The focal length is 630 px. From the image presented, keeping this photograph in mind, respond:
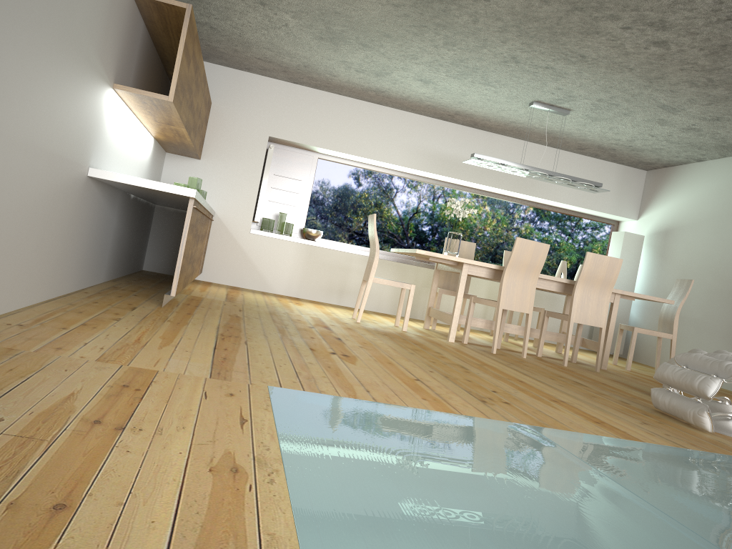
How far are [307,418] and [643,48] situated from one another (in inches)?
153

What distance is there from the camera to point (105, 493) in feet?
4.07

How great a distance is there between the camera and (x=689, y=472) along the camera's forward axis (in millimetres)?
2399

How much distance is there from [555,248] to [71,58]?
680 centimetres

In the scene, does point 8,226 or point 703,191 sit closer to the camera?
point 8,226

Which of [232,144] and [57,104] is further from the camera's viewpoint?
[232,144]

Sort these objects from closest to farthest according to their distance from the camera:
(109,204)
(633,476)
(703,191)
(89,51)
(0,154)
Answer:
1. (633,476)
2. (0,154)
3. (89,51)
4. (109,204)
5. (703,191)

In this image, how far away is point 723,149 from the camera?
6692 mm

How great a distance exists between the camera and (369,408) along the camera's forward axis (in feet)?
7.94

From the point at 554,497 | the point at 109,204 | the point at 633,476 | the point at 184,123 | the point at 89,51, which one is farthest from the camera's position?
the point at 184,123

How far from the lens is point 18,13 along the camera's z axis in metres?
2.42

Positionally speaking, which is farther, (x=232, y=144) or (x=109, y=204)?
(x=232, y=144)

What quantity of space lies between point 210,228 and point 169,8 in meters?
3.27

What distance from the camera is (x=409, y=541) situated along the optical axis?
50.9 inches

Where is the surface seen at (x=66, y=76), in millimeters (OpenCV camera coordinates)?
(-1477, -880, 3122)

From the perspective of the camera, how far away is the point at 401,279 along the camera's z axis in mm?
7698

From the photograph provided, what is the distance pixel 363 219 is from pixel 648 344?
149 inches

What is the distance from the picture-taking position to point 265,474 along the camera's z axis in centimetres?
151

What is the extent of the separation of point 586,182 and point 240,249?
385 centimetres

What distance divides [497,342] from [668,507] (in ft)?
13.4

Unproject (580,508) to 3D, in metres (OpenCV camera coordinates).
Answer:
(0.58, 0.69, 1.71)

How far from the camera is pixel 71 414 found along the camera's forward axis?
1.67 meters

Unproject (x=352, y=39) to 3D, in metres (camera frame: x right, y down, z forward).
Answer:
(-0.12, -1.89, 5.55)
